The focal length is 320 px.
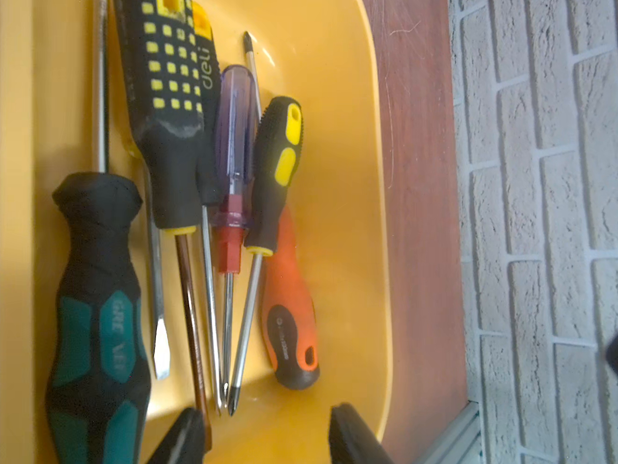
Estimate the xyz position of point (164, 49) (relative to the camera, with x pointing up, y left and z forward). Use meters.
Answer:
(0.061, 0.052, 0.108)

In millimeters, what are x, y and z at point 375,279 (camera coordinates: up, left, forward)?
(-24, -35, 175)

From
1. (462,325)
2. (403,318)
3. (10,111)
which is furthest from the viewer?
(462,325)

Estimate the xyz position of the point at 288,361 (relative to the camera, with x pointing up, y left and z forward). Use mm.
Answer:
(-65, 12, 168)

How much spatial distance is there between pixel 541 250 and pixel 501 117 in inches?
8.20

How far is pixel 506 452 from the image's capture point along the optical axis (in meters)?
0.521

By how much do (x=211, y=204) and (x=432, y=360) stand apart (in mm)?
363

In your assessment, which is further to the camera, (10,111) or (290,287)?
(290,287)

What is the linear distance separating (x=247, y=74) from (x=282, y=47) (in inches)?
1.71

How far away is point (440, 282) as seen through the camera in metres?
0.447

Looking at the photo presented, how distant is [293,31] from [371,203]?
0.344ft

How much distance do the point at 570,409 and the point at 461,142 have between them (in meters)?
0.405

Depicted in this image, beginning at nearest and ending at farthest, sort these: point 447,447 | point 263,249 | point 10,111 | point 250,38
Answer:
point 10,111, point 263,249, point 250,38, point 447,447

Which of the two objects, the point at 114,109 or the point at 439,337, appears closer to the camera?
the point at 114,109

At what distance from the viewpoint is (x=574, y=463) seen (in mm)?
476

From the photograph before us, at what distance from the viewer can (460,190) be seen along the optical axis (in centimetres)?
58.8

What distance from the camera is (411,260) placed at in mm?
376

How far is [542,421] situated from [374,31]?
1.802ft

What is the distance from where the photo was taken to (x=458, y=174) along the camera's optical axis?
593mm

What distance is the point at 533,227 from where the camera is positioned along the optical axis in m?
0.525

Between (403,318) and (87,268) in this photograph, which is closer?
(87,268)

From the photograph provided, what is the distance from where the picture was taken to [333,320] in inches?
7.29

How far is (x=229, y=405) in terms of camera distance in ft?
0.513
